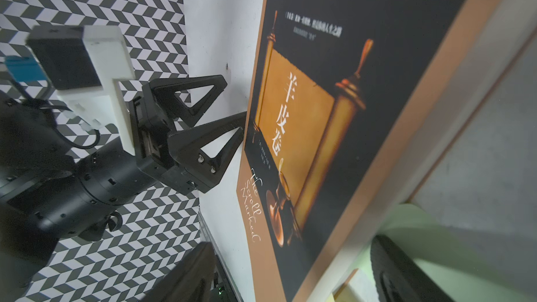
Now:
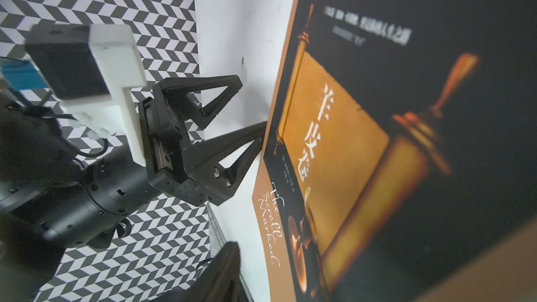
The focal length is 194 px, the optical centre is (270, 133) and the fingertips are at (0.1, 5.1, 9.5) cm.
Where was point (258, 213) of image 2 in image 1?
[241, 202]
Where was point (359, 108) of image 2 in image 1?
[314, 84]
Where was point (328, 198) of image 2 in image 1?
[296, 159]
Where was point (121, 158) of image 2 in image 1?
[113, 150]
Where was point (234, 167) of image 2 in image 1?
[219, 156]
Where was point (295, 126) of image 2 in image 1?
[269, 112]
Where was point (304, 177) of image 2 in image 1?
[277, 152]
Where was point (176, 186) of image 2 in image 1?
[163, 172]
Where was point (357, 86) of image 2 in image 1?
[312, 69]
